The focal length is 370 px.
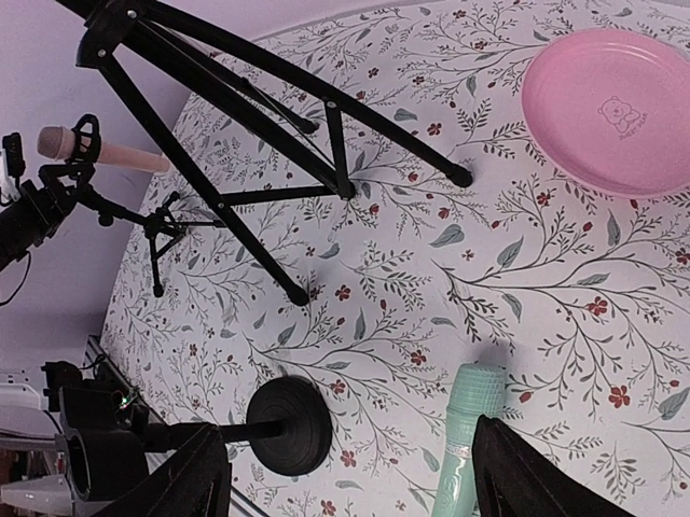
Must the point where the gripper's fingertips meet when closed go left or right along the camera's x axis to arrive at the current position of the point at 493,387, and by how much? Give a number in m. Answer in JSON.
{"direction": "right", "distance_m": 0.105}

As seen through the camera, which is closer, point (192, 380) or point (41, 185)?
point (192, 380)

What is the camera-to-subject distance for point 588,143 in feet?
0.905

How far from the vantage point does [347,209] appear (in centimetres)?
40.3

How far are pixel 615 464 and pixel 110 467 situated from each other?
347mm

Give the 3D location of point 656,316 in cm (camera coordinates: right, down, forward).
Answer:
(24.6, 4.8, 21.6)

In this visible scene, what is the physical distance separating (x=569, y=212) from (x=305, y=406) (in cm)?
30.7

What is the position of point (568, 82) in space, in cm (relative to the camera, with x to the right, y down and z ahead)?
(22.3, -17.5, 29.4)

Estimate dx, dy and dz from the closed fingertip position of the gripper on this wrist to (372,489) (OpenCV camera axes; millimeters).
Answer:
(23, 168, 205)

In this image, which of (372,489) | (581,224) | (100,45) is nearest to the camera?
(100,45)

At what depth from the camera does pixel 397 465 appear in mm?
295

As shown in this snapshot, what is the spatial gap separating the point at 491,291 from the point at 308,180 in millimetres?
259

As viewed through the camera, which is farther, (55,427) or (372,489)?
(55,427)

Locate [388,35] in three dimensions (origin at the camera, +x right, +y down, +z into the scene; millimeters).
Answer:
(60, -314, 454)

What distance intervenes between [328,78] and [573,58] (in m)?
0.331

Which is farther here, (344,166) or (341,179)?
(341,179)

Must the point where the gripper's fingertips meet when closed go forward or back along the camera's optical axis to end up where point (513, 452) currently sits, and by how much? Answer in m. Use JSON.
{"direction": "back", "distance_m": 0.023}

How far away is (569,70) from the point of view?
29.3cm

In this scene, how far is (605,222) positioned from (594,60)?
6.95 inches

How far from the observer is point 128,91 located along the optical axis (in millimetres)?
192

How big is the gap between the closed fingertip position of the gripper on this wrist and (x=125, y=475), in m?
0.155

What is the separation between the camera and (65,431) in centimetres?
17.3

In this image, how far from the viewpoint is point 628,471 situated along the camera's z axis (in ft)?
0.632

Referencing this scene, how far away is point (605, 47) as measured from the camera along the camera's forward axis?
27.0 cm

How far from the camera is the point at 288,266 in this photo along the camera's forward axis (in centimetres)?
42.6

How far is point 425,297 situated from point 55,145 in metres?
0.499

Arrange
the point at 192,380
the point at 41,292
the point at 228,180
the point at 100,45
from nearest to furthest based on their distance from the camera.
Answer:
the point at 100,45
the point at 192,380
the point at 228,180
the point at 41,292
